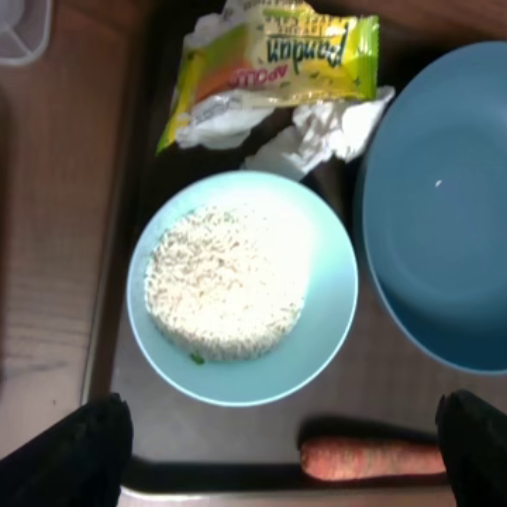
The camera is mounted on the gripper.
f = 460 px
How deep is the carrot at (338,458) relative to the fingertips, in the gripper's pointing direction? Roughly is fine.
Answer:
13 cm
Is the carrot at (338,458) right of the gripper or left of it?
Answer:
Right
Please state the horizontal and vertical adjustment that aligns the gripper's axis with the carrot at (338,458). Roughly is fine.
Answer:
4 cm to the right / 17 cm down
